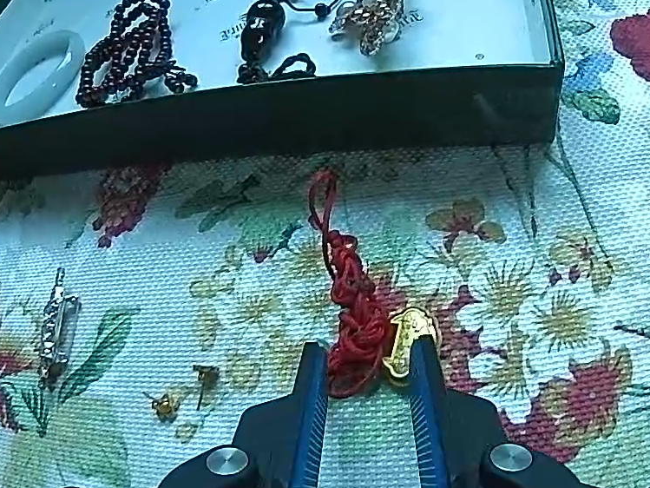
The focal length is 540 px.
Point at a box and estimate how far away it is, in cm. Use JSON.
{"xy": [471, 74], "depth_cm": 14.0}
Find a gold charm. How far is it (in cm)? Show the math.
Location: (413, 320)
Endpoints: (381, 364), (431, 317)
Apparent span = sqrt((431 - 381)**2 + (364 - 317)**2) = 69 px
True span ~ 1.8 cm
Depth = focal length * true span / apparent span = 540 * 1.8 / 69 = 14.1 cm
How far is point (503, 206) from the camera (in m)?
0.157
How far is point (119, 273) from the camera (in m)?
0.174
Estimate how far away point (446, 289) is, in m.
0.147
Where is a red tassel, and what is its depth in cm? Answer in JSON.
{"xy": [364, 328], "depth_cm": 13.6}
